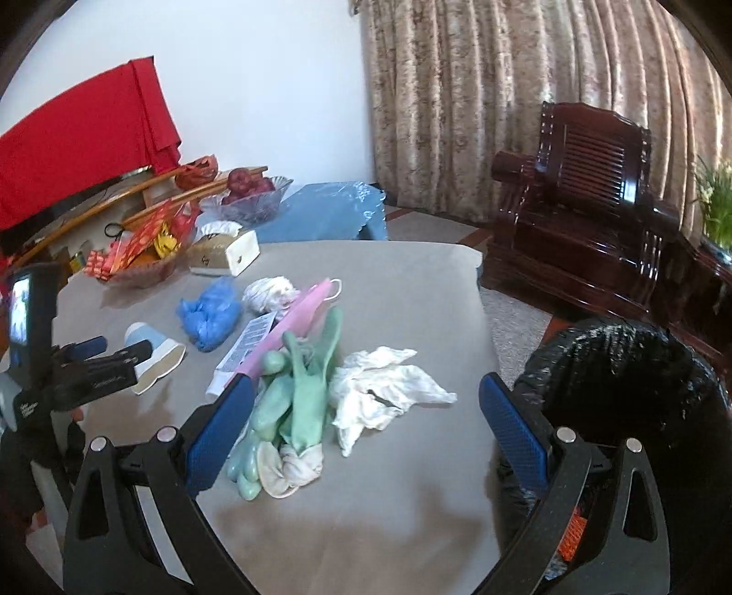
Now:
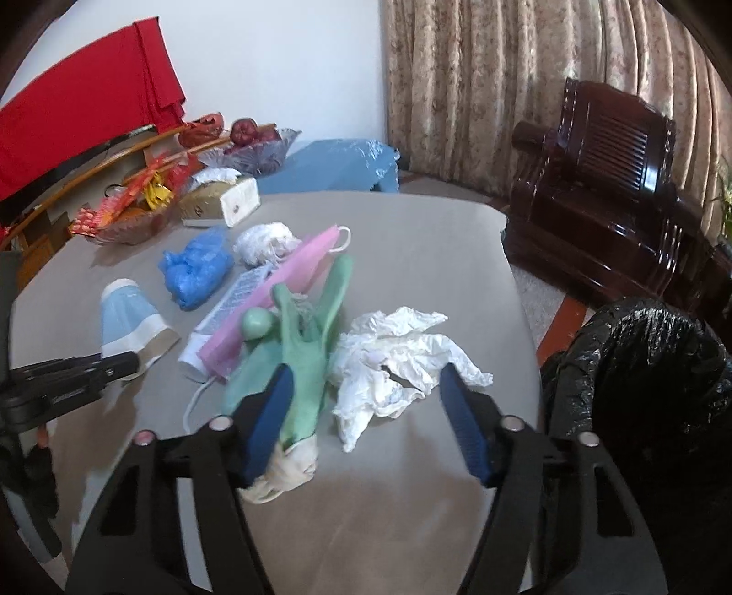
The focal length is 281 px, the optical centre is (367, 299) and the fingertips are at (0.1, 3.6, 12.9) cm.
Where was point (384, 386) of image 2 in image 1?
[371, 406]
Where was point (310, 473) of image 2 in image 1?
[318, 471]
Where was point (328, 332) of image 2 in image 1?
[328, 366]
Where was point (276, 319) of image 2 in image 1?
[287, 359]
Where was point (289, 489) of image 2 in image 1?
[303, 484]
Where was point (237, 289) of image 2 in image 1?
[248, 334]
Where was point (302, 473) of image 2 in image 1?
[312, 471]
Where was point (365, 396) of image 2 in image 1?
[356, 413]
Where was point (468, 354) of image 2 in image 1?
[434, 379]
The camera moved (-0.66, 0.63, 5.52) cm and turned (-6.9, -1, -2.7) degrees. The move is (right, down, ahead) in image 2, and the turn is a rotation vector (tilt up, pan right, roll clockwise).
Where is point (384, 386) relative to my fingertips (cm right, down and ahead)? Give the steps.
Same point in image 1: (371, 406)
Lens distortion: too large to triangulate
Depth by eye ≈ 14.0 cm
Right of the camera ≈ 0.9 cm
Down from the camera ≈ 4.5 cm
Offset = (right, down, depth) - fingertips = (0.9, 4.5, 14.0) - (0.1, 3.6, 12.9) = (0.8, 0.9, 1.1) cm
If I closed now, would that point be between the fingertips? maybe
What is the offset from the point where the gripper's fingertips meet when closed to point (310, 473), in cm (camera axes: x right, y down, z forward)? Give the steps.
Same point in image 1: (318, 471)
Lens distortion: too large to triangulate
Depth by eye ≈ 12.4 cm
Right of the camera ≈ -3.0 cm
Down from the camera ≈ 9.1 cm
Offset = (right, down, depth) - fingertips = (-3.0, 9.1, 12.4) - (0.1, 3.6, 12.9) = (-3.1, 5.5, -0.5) cm
If I closed now, would that point be between the fingertips? no
